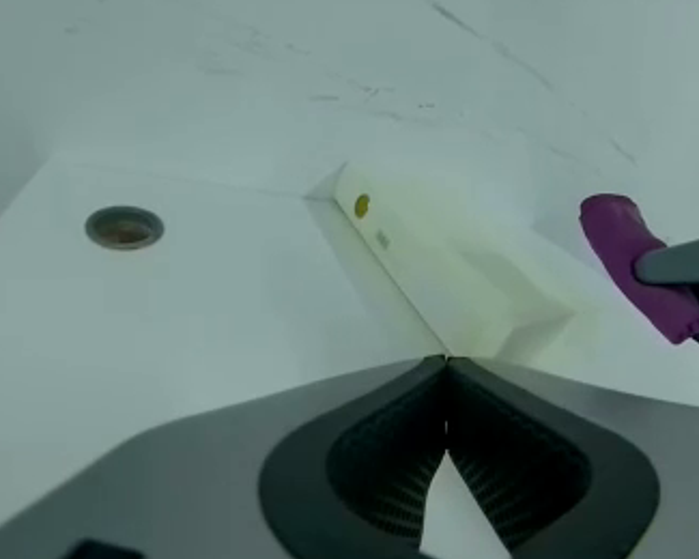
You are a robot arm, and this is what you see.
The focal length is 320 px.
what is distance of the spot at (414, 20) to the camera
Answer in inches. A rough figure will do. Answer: 13 in
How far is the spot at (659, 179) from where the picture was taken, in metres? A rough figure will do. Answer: 0.98 m
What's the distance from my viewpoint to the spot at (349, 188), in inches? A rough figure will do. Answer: 17 in
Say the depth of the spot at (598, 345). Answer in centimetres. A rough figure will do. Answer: 36 cm
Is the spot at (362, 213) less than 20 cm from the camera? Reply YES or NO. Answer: NO
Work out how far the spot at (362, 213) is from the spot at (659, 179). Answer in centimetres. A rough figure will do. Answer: 151 cm
